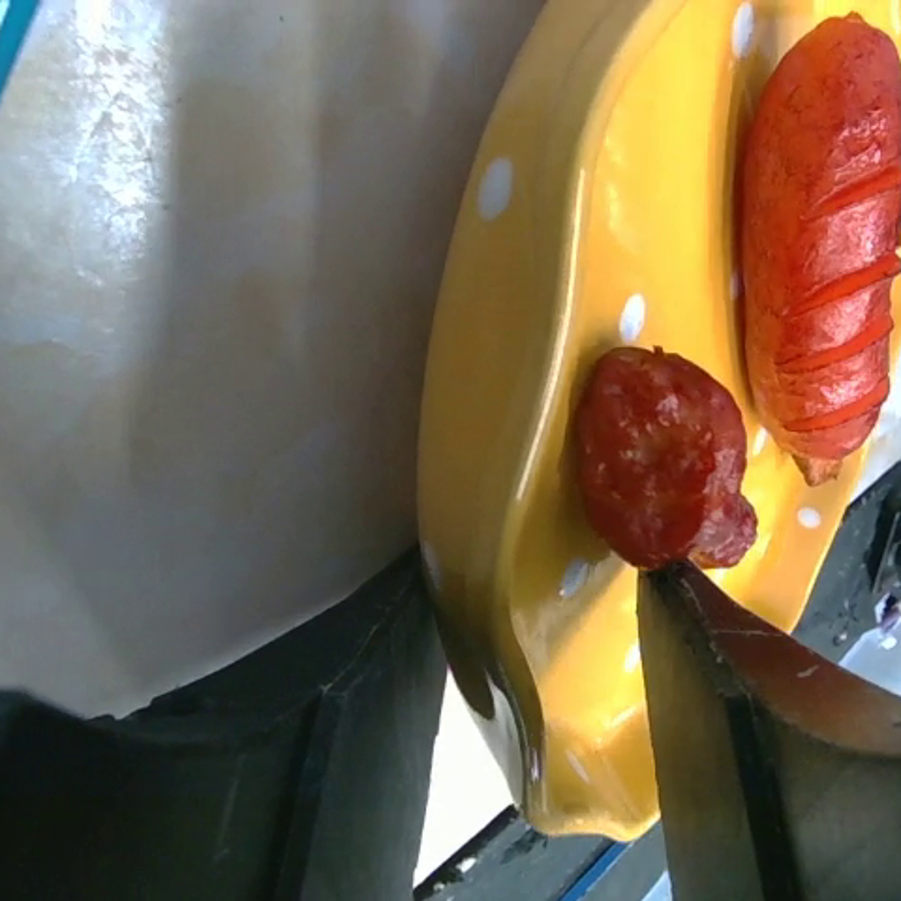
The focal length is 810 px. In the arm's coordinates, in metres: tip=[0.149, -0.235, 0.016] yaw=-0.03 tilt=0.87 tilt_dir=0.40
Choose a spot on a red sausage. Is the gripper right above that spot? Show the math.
Red sausage: pixel (826, 139)
Where the gripper would land: (533, 555)
Error right in the image ~ 0.052 m
Error up in the image ~ 0.069 m
Image right, in the arm's axes = (cos(yaw), sin(yaw)) = (cos(-0.03), sin(-0.03)) = (1.000, -0.030)
Image up, in the arm's axes = (-sin(yaw), cos(yaw)) = (0.030, 1.000)
Move = error right * image right + error up * image up = 0.052 * (1.000, -0.030) + 0.069 * (0.030, 1.000) = (0.054, 0.067) m
Target = tip + move = (0.149, -0.235) + (0.054, 0.067) = (0.203, -0.168) m
Distance to move = sqrt(0.054**2 + 0.067**2) = 0.086 m
Lined up (within 0.02 m)? 0.086 >= 0.02, so no
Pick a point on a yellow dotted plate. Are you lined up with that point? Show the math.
Yellow dotted plate: pixel (582, 229)
Where the gripper would land: (533, 555)
Error right in the image ~ -0.015 m (measured parallel to the ground, though from here the point appears right of the landing spot)
Error up in the image ~ 0.067 m
Image right, in the arm's axes = (cos(yaw), sin(yaw)) = (cos(-0.03), sin(-0.03)) = (1.000, -0.030)
Image up, in the arm's axes = (-sin(yaw), cos(yaw)) = (0.030, 1.000)
Move = error right * image right + error up * image up = -0.015 * (1.000, -0.030) + 0.067 * (0.030, 1.000) = (-0.013, 0.067) m
Target = tip + move = (0.149, -0.235) + (-0.013, 0.067) = (0.136, -0.168) m
Distance to move = sqrt((-0.013)**2 + 0.067**2) = 0.068 m
Lined up (within 0.02 m)? 0.068 >= 0.02, so no
